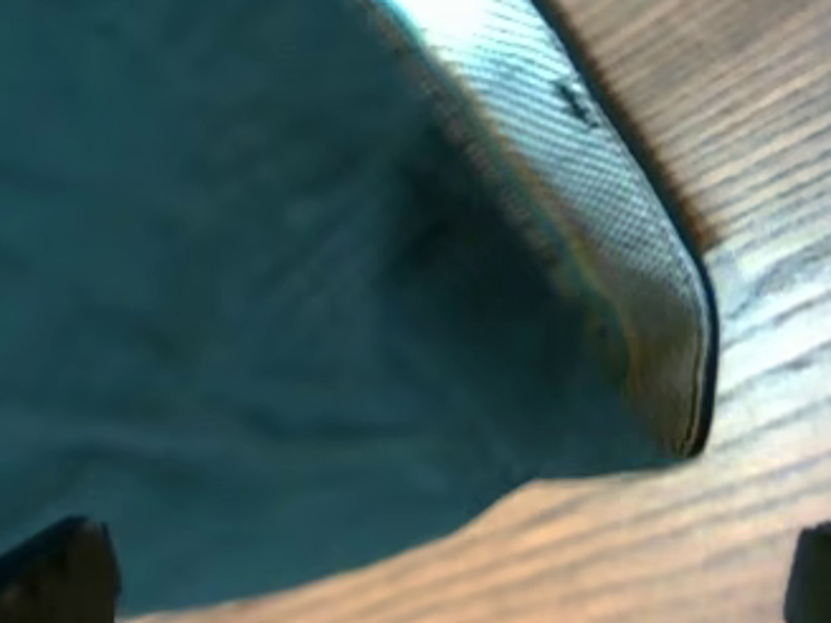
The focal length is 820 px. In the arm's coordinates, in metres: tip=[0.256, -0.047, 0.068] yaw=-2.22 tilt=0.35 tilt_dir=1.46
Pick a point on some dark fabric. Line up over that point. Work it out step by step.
Dark fabric: pixel (89, 262)
Spot straight below the gripper: (577, 219)
Gap right in the picture ≈ -0.121 m
Gap up in the picture ≈ -0.035 m
Picture right, in the arm's axes = (cos(yaw), sin(yaw)) = (cos(-2.22), sin(-2.22)) = (-0.605, -0.797)
Picture up, in the arm's axes = (-sin(yaw), cos(yaw)) = (0.797, -0.605)
Move = gap right · picture right + gap up · picture up = -0.121 · (-0.605, -0.797) + (-0.035) · (0.797, -0.605) = (0.045, 0.118) m
Target = tip + move = (0.256, -0.047) + (0.045, 0.118) = (0.301, 0.071) m
Distance to move = √(0.045² + 0.118²) = 0.126 m
Lined up before moving (within 0.02 m)? 0.126 ≥ 0.02, so no
